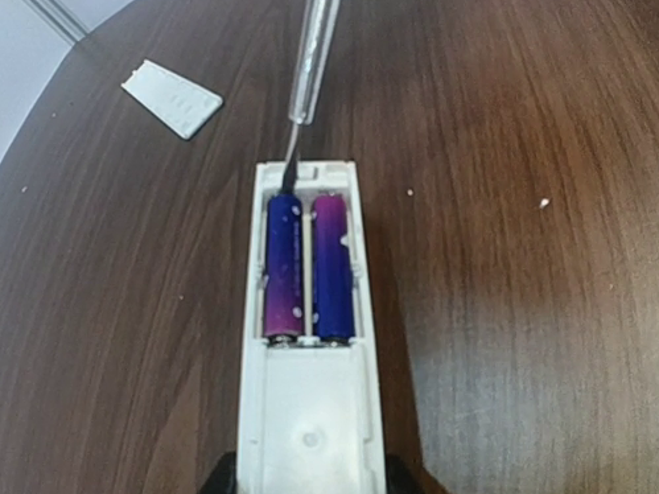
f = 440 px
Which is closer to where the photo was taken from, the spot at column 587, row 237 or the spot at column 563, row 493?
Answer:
the spot at column 563, row 493
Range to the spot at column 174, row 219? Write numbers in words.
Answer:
one hundred ninety millimetres
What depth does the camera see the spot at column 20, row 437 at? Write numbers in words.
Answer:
one hundred seventy-four millimetres
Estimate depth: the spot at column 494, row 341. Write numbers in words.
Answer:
one hundred five millimetres
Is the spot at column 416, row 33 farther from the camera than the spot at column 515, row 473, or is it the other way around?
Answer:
the spot at column 416, row 33
